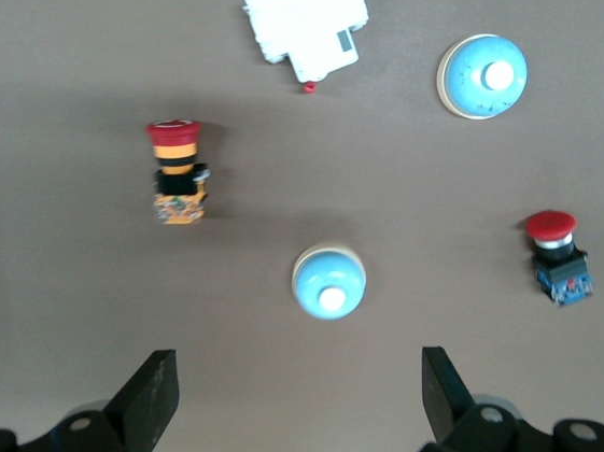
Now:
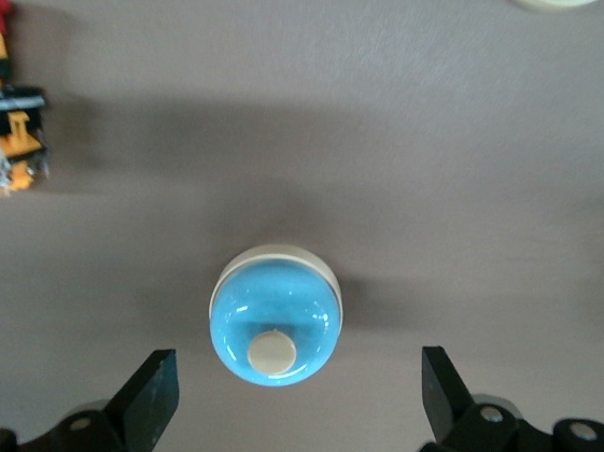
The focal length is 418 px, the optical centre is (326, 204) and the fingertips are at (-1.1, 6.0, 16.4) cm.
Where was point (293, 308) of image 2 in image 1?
[341, 276]
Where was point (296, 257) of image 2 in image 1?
[340, 250]
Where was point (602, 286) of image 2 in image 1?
[508, 262]
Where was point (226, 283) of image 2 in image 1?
[305, 263]
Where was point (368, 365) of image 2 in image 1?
[378, 310]
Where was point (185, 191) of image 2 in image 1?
[279, 215]
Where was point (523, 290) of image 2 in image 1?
[464, 264]
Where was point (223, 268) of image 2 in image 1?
[298, 256]
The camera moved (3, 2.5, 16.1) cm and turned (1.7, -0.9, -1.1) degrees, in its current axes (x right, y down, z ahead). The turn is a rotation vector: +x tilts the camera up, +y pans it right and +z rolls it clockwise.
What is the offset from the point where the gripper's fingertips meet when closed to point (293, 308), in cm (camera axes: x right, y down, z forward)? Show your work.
In image 1: (341, 276)
Lens distortion: small
Corrected for the turn = (341, 276) rotated by (-1.7, 0.9, 1.1) degrees = (346, 289)
Parallax in x = 346 - 293 = 53 px
Pixels from centre = 346 - 326 = 20 px
Depth = (focal length · move right - pixels from centre · move ahead) / parallax = (418 · 3 - 20 · 16.1) / 53 = (1254 - 322) / 53 = 932 / 53 = 17.6 cm
Right of the camera = (x - centre x) · depth / focal length = (293 - 326) · 17.6 / 418 = -1.4 cm
Down from the camera = (y - centre y) · depth / focal length = (308 - 204) · 17.6 / 418 = 4.4 cm
From the fingertips = (right, down, depth) - fingertips = (-1.4, 4.4, 17.6) - (-1.1, 6.0, 16.4) = (-0.3, -1.6, 1.2) cm
Would the fingertips close on that exact spot? maybe
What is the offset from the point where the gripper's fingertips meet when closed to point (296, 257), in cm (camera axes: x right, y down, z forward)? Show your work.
In image 1: (340, 250)
Lens distortion: small
Corrected for the turn = (340, 250) rotated by (-1.7, 0.9, 1.1) degrees = (346, 263)
Parallax in x = 346 - 296 = 50 px
Pixels from centre = 346 - 326 = 20 px
Depth = (focal length · move right - pixels from centre · move ahead) / parallax = (418 · 3 - 20 · 16.1) / 50 = (1254 - 322) / 50 = 932 / 50 = 18.6 cm
Right of the camera = (x - centre x) · depth / focal length = (296 - 326) · 18.6 / 418 = -1.3 cm
Down from the camera = (y - centre y) · depth / focal length = (257 - 204) · 18.6 / 418 = 2.4 cm
From the fingertips = (right, down, depth) - fingertips = (-1.3, 2.4, 18.6) - (-1.1, 6.0, 16.4) = (-0.2, -3.6, 2.2) cm
Would the fingertips close on that exact spot? no
